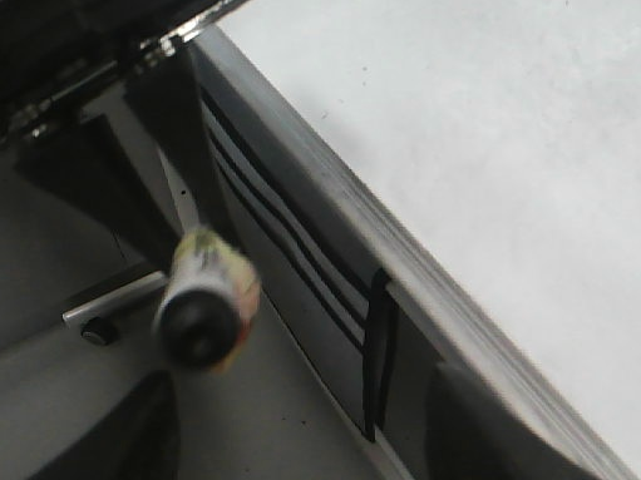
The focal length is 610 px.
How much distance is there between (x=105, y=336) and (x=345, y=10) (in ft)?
3.62

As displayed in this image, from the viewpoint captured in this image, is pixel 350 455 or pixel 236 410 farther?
pixel 236 410

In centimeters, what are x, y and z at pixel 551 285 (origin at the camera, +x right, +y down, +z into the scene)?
(8.8, 1.7, 23.6)

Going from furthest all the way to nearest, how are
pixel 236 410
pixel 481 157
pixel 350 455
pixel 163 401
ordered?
pixel 236 410 → pixel 350 455 → pixel 481 157 → pixel 163 401

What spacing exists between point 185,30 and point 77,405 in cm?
117.5

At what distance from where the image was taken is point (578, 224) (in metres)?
0.23

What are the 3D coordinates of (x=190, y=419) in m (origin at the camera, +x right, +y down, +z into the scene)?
(-0.249, 0.343, 1.168)

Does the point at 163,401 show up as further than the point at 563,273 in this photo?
No

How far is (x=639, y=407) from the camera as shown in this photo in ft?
0.70

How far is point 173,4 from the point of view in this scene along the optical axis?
0.18 metres

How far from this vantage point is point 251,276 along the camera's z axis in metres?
0.18

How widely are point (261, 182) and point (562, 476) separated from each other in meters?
0.48

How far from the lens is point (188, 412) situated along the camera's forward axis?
1.18 m

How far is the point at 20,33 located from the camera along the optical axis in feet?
0.52

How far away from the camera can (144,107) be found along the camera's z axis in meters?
0.18

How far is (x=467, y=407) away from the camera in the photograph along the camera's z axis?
9.4 cm

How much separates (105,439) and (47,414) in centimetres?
126.0

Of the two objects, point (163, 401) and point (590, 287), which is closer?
point (163, 401)

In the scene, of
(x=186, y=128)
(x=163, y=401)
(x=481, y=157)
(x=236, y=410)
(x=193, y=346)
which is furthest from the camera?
(x=236, y=410)

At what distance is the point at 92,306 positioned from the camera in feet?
4.15

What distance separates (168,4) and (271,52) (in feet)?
0.62

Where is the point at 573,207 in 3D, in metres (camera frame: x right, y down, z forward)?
(0.095, -0.012, 0.234)

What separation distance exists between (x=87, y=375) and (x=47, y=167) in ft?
3.82
